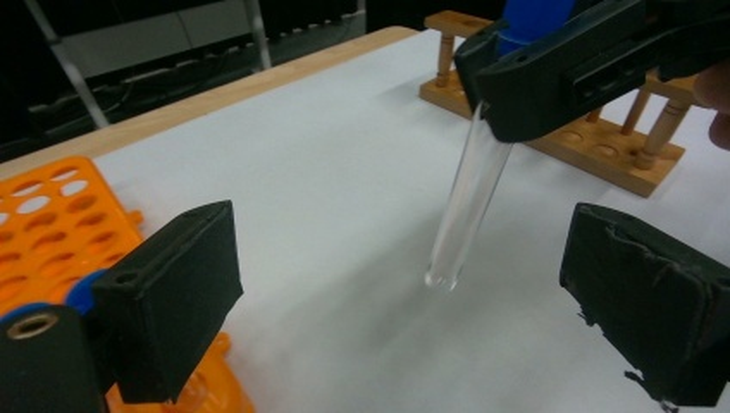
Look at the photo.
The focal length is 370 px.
Give me the range from the camera to pixel <155, 350>. Use a full sentence.
The camera is separated from pixel <155, 350> by 6.2 cm.
i need the depth for pixel <107, 370>
Use a full sentence.
From where the picture was taken, pixel <107, 370> is about 5.8 cm away.
How far is pixel <197, 350> from me, looking through this camera? Use a full sentence.
Pixel <197, 350> is at a depth of 7.4 cm.
Taking pixel <532, 76> as the closer one, how much farther is pixel <419, 372>? Use a full sentence.
Compared with pixel <532, 76>, pixel <419, 372> is farther from the lens by 10.8 cm.
If I'm looking through this camera, how far away is pixel <581, 133>? Use a full sentence.
Along the camera's viewing axis, pixel <581, 133> is 33.5 cm out.
Depth to pixel <233, 198>, please. Use a full sentence.
The camera sees pixel <233, 198> at a depth of 30.5 cm.
